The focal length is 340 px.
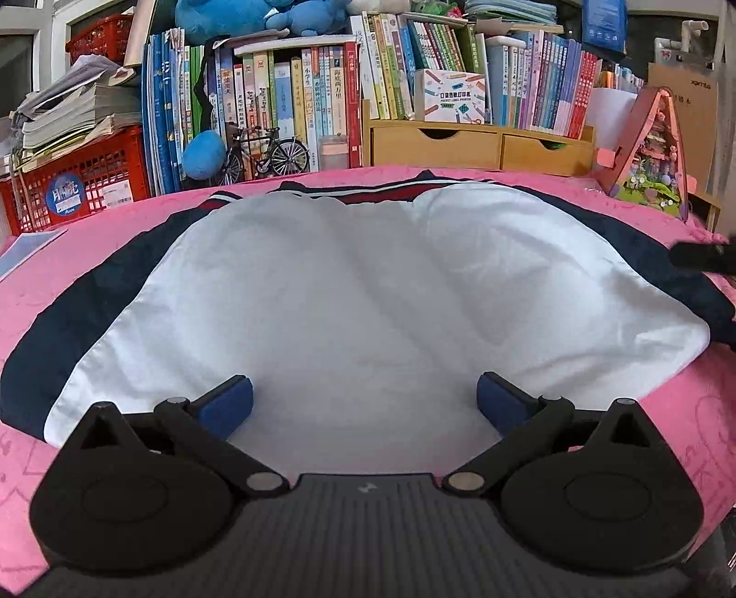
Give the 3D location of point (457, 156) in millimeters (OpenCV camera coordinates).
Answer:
(150, -235, 529)

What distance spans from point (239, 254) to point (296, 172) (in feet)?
1.264

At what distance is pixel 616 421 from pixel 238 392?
0.123 m

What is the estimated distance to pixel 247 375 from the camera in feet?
0.455

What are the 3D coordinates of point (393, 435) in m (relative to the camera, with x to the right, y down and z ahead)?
(0.010, 0.053, 0.124)

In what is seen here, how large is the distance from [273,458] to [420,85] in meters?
0.557

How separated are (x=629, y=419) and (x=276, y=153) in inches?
22.00

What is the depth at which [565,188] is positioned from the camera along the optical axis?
1.586ft

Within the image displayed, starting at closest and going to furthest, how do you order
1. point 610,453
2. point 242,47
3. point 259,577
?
1. point 259,577
2. point 610,453
3. point 242,47

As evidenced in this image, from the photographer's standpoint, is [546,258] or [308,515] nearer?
[308,515]

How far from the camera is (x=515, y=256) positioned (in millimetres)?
200

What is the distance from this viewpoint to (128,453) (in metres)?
0.058

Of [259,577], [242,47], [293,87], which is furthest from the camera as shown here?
[293,87]

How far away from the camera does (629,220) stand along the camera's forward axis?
1.262 ft

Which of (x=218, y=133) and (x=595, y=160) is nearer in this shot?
(x=218, y=133)

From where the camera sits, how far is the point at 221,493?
0.053 meters

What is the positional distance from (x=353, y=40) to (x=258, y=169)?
260mm

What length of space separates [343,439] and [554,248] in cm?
18.1

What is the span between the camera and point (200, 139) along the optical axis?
42.7 centimetres

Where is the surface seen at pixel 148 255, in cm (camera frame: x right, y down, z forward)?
(-17.0, -3.3, 22.7)

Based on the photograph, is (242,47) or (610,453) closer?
(610,453)

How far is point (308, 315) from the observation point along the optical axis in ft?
0.533

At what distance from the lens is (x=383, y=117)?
1.788 ft
